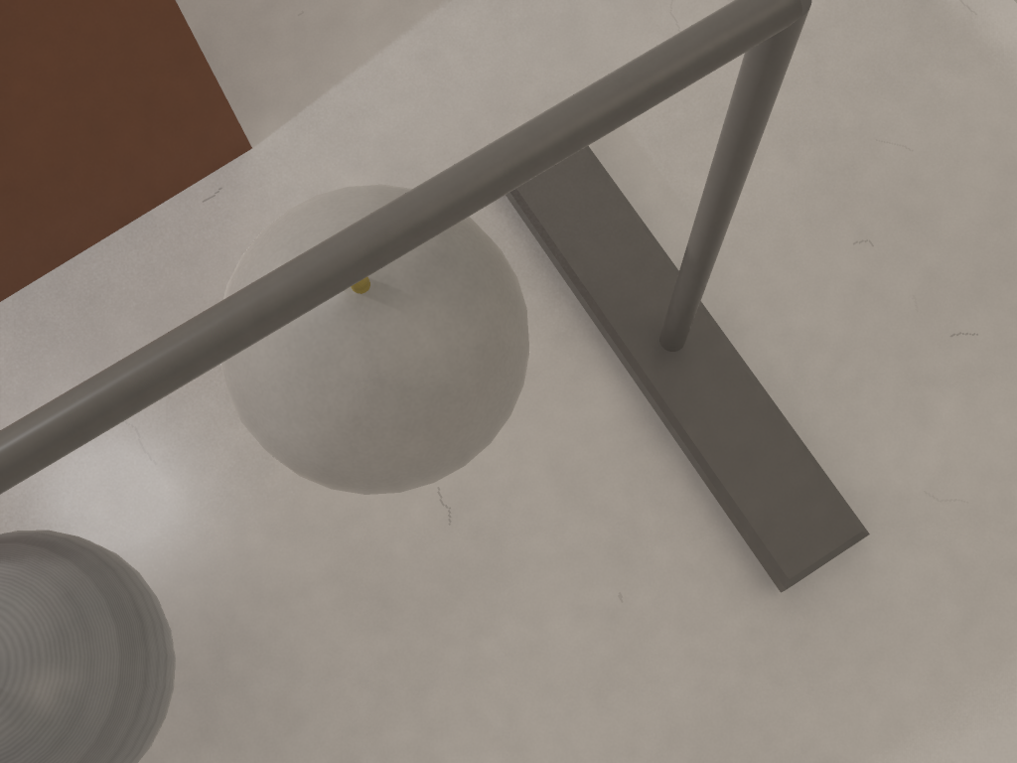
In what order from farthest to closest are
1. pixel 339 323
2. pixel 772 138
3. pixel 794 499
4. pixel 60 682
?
pixel 772 138
pixel 794 499
pixel 60 682
pixel 339 323

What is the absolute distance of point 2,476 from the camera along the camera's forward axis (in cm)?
16.7

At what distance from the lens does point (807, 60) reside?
1.297 ft

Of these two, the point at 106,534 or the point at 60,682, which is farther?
the point at 106,534

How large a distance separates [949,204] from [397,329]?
0.836ft

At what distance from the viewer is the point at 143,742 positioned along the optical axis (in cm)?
26.5

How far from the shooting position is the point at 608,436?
1.188 feet

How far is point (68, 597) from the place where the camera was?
0.253 m

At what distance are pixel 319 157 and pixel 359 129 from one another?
0.016 m

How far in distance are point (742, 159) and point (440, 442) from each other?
0.087 meters

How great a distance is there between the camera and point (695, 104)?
392mm

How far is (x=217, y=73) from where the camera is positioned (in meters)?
0.401

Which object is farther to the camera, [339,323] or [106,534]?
[106,534]

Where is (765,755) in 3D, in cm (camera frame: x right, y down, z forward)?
(7.4, 10.7, 33.5)

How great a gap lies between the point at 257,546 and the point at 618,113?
219mm

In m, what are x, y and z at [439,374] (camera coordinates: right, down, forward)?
(-0.011, -0.001, 0.192)

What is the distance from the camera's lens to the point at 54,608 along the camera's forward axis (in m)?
0.250

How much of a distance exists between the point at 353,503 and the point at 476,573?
0.044 meters

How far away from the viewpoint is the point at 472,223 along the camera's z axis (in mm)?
209

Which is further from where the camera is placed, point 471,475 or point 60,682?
point 471,475

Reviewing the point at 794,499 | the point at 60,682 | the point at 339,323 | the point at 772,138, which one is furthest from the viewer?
the point at 772,138

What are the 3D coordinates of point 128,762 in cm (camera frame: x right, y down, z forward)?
(-8.6, 8.6, 26.3)
